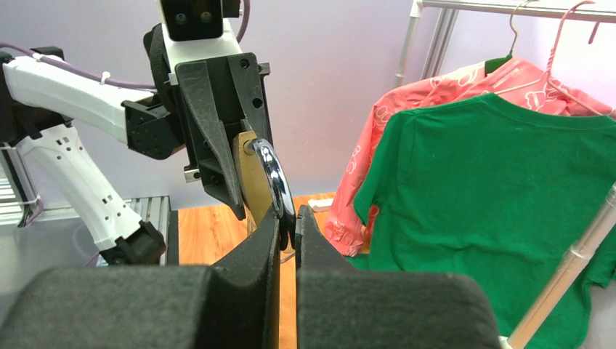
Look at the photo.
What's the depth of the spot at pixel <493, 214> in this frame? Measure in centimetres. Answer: 55.0cm
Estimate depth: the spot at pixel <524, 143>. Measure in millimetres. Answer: 487mm
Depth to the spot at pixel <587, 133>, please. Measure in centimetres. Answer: 45.6cm
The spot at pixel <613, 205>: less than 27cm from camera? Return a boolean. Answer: false
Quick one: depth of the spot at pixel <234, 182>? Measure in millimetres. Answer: 201mm
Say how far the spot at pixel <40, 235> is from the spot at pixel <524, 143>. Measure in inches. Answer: 37.8in
